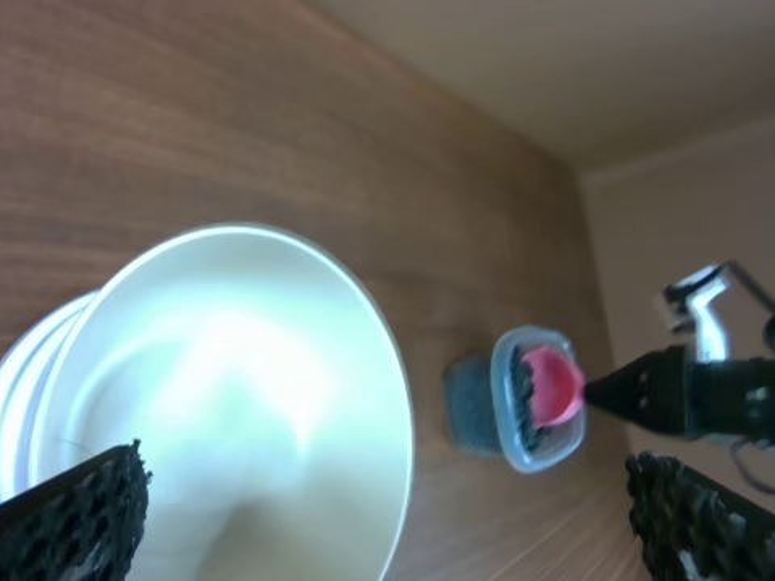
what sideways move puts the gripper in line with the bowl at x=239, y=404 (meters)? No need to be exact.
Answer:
left by 0.08
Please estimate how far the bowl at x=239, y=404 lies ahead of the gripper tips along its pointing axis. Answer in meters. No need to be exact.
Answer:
0.14
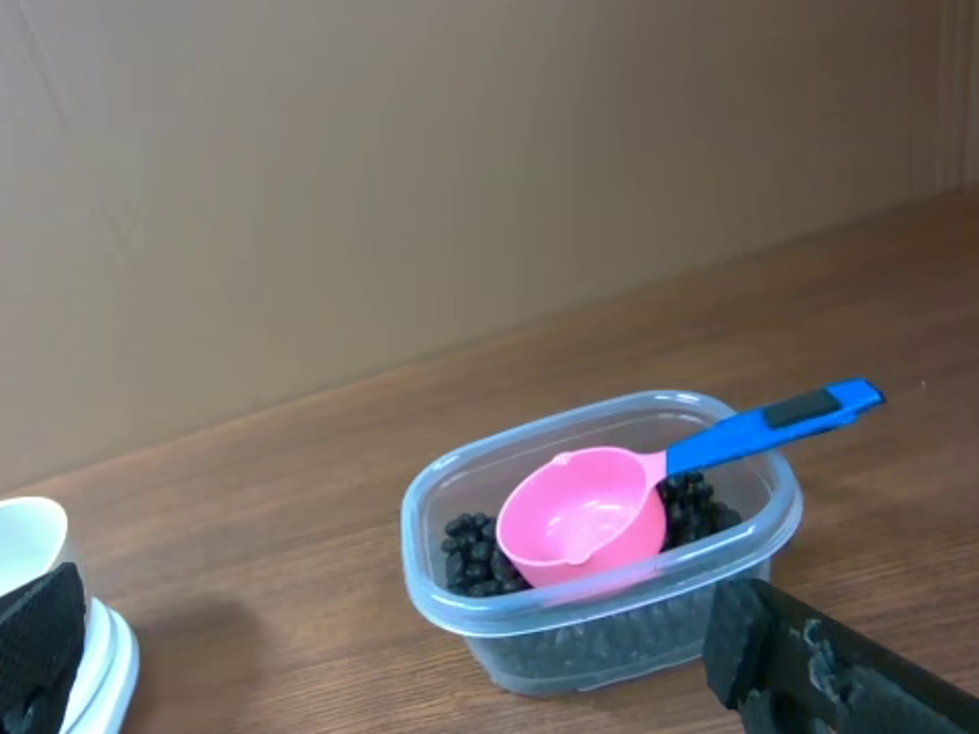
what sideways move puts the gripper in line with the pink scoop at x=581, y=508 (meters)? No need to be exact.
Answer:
right by 0.08
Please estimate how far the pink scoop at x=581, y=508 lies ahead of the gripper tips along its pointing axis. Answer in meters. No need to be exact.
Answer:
0.18
